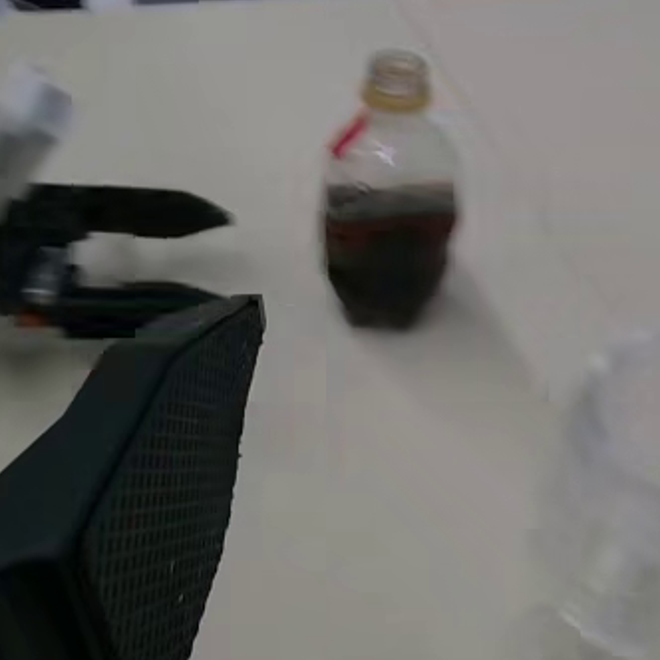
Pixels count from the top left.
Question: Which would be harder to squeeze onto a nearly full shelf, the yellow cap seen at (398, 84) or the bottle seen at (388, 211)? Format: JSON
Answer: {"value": "the bottle"}

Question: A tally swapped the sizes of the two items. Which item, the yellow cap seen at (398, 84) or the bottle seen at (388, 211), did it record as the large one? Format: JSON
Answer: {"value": "the yellow cap"}

